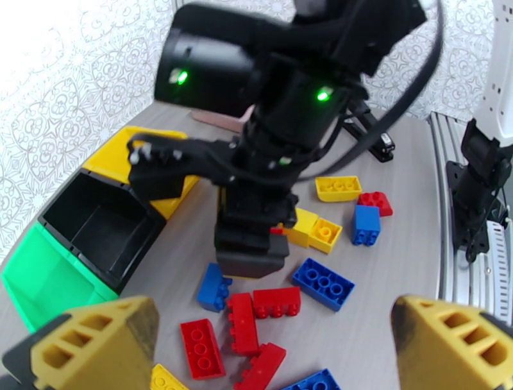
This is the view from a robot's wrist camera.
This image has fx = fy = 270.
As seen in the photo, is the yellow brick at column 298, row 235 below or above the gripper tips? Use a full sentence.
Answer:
In the photo, the yellow brick at column 298, row 235 is above the gripper tips.
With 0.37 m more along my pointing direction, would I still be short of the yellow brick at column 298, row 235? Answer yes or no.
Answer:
No.
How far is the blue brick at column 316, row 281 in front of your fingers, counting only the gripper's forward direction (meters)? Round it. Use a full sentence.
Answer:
For the fingertips to be even with the blue brick at column 316, row 281, the arm must advance 0.14 m.
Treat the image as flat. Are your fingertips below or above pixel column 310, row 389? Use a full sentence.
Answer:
In the image, the fingertips are above pixel column 310, row 389.
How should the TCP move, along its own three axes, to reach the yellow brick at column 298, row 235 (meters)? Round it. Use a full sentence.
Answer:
Shift 0.03 m to the right, 0.11 m down and 0.20 m forward.
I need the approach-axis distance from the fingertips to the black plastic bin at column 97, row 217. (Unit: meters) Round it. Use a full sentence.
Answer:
In the pointing direction, the distance still to close between the jaws and the black plastic bin is 0.25 m.
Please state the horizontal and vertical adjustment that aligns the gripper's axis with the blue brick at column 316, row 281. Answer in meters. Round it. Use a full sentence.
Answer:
Move the gripper 0.05 m to the right and 0.14 m down.
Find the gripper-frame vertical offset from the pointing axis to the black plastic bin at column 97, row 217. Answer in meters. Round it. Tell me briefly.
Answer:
Go 0.13 m down.
